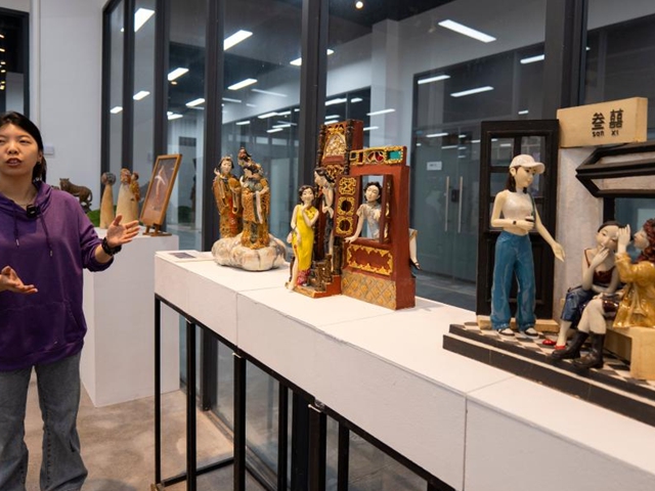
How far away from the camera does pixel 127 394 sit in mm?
3157

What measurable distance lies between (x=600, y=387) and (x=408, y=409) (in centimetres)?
31

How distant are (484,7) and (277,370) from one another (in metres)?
1.22

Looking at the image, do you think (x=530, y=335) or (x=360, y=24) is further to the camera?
(x=360, y=24)

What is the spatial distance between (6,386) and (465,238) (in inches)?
59.3

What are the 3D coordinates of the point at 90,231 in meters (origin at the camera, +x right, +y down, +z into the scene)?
(-0.83, -0.05, 1.82)

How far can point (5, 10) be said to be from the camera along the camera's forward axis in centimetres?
512

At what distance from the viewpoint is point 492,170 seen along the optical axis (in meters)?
1.04

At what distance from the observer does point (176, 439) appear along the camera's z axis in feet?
8.98

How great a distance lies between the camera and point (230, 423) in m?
2.87

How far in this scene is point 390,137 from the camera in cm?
183

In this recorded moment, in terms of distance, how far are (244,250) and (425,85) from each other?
0.87 m

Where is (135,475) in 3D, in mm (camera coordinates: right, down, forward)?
(-889, 1065, 2409)

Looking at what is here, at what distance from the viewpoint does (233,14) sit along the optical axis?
274 centimetres

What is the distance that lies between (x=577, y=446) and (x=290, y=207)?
1.79 metres

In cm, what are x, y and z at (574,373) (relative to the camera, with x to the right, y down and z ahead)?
(38, 20, 79)

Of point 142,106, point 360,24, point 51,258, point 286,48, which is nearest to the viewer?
point 51,258

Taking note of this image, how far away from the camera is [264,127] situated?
2.49 m

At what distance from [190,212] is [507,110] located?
89.7 inches

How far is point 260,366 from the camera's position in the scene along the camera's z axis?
1405 millimetres

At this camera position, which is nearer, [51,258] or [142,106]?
[51,258]

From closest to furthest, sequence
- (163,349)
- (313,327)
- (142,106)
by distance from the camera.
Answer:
(313,327)
(163,349)
(142,106)

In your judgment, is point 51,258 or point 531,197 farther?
point 51,258
